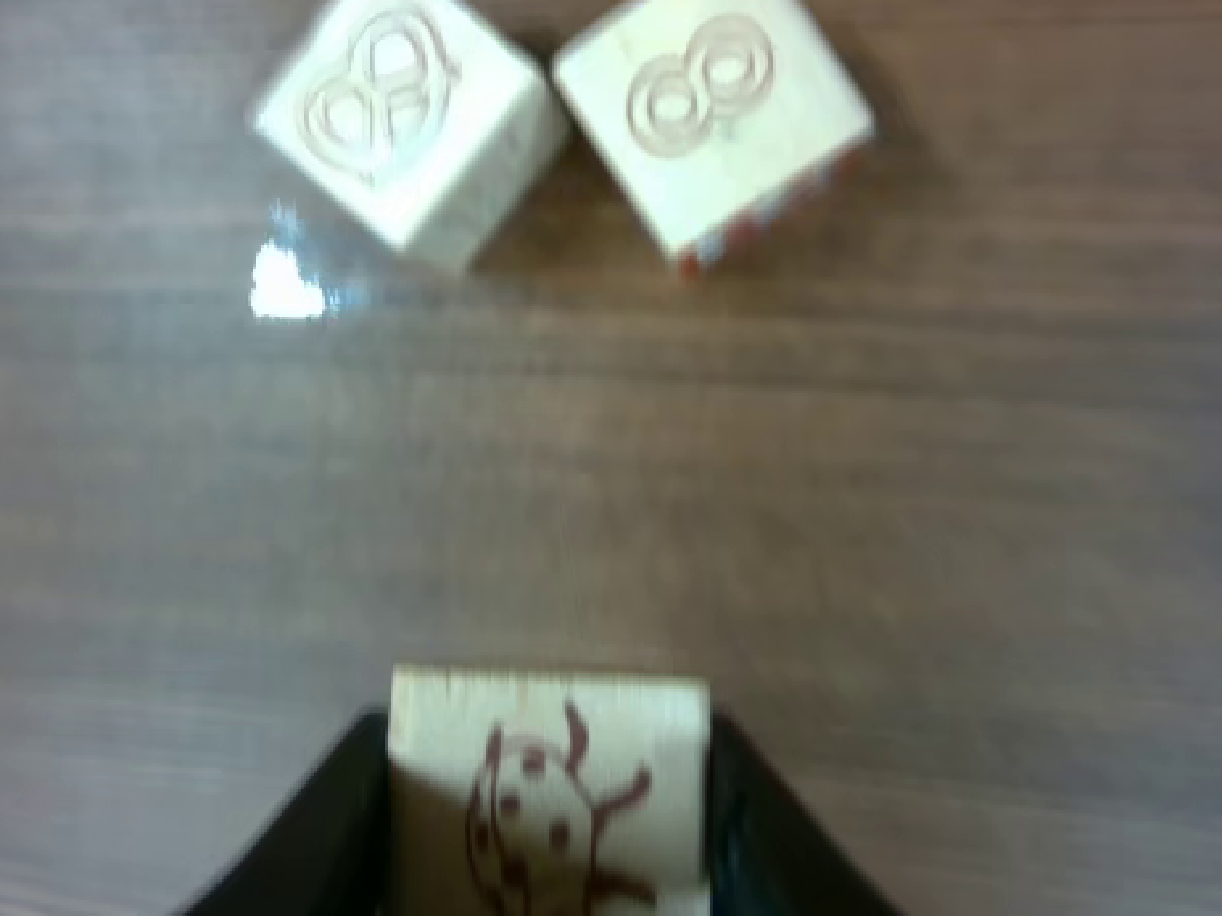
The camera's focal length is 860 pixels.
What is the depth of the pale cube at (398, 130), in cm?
11.2
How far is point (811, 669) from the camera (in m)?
0.140
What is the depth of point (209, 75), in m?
0.149
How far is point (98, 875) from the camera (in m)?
0.170
